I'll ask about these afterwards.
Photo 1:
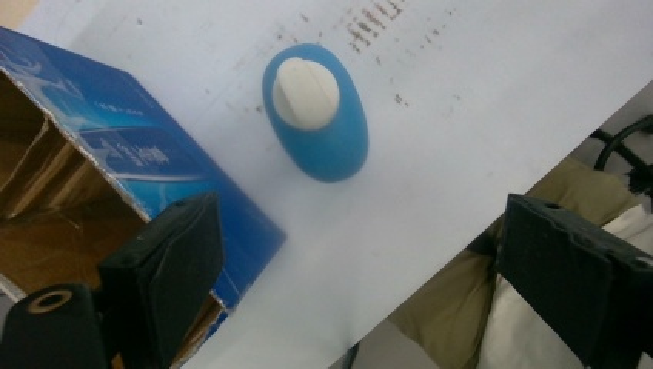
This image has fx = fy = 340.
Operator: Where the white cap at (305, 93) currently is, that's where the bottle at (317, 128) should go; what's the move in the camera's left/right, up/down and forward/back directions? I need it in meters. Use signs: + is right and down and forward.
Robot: (-0.005, -0.015, -0.012)
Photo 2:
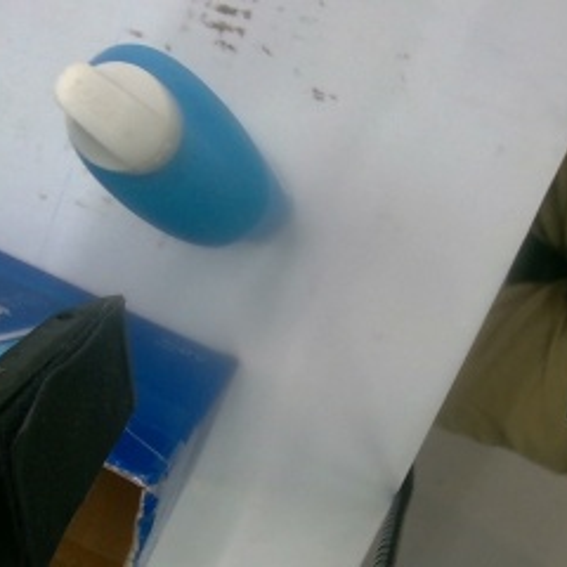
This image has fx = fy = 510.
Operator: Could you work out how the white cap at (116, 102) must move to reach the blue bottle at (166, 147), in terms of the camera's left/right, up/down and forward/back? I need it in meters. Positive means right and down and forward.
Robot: (0.012, 0.010, 0.011)
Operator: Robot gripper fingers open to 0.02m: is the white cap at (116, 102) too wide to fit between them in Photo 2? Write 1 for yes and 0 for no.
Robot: 1
